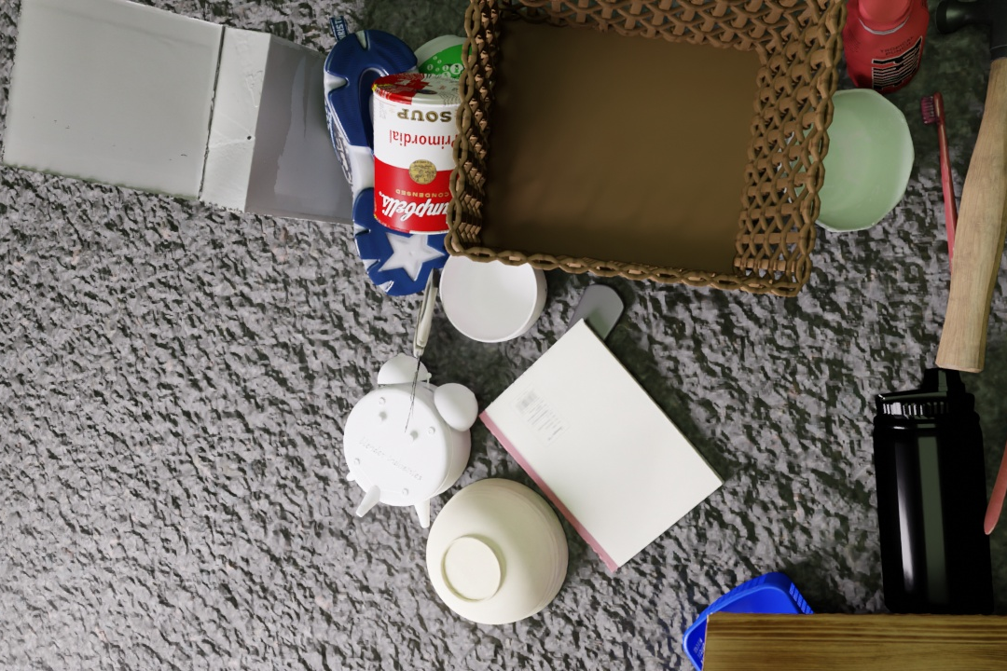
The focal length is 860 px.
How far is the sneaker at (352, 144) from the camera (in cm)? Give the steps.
Opposite edges: (362, 29), (404, 296)
Physical span across the line of sight ≈ 26.7 cm
Span in pixels = √((404 − 362)² + (296 − 29)²) = 270 px
Distance = focal length × physical span ÷ span in pixels = 860 × 26.7 ÷ 270 = 85.0 cm
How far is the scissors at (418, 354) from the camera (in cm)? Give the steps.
Opposite edges: (435, 271), (403, 431)
Physical span across the line of sight ≈ 16.0 cm
Span in pixels = √((435 − 403)² + (431 − 271)²) = 163 px
Distance = focal length × physical span ÷ span in pixels = 860 × 16.0 ÷ 163 = 84.4 cm
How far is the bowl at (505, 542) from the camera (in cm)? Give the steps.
Opposite edges: (497, 477), (497, 625)
Physical span across the line of sight ≈ 14.9 cm
Span in pixels = 625 − 477 = 148 px
Distance = focal length × physical span ÷ span in pixels = 860 × 14.9 ÷ 148 = 86.6 cm
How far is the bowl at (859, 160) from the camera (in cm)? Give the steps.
Opposite edges: (873, 90), (853, 231)
Physical span across the line of sight ≈ 12.2 cm
Span in pixels = √((873 − 853)² + (231 − 90)²) = 142 px
Distance = focal length × physical span ÷ span in pixels = 860 × 12.2 ÷ 142 = 73.9 cm
